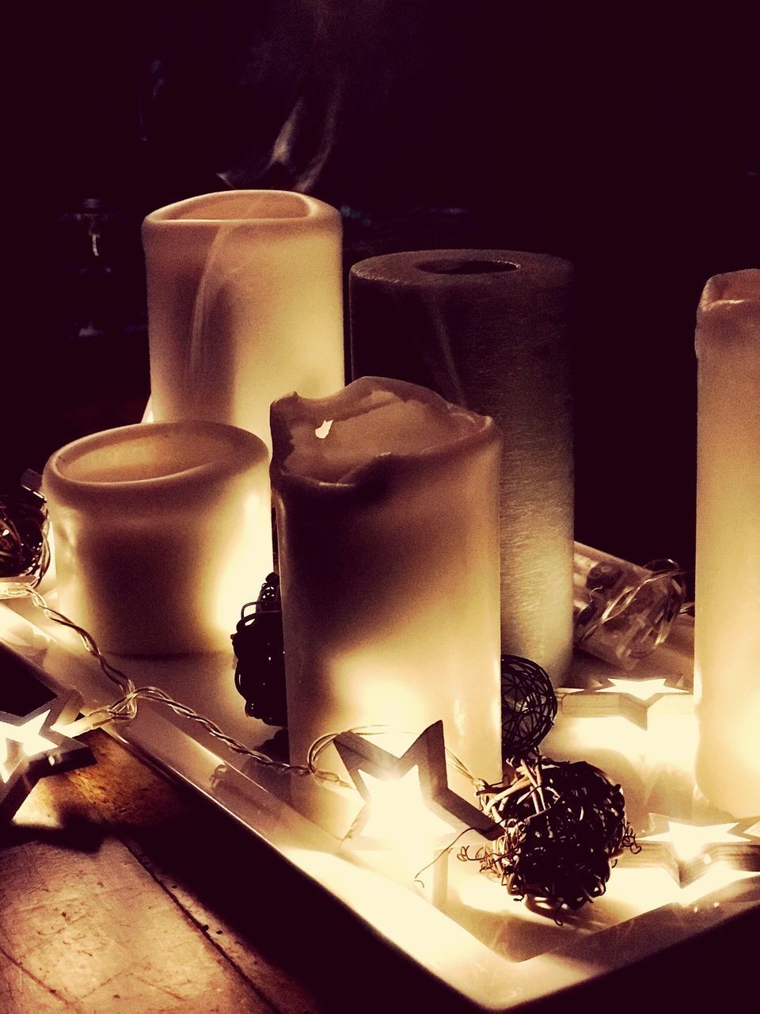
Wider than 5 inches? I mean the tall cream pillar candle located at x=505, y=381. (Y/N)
N
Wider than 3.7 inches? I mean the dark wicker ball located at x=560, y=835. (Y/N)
N
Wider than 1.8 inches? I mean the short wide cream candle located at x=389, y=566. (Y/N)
Y
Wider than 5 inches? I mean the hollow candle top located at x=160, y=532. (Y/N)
N
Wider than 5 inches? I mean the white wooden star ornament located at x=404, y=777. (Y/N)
N
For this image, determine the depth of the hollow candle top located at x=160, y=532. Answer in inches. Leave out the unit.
27.7
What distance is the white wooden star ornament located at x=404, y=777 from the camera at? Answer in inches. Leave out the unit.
22.1
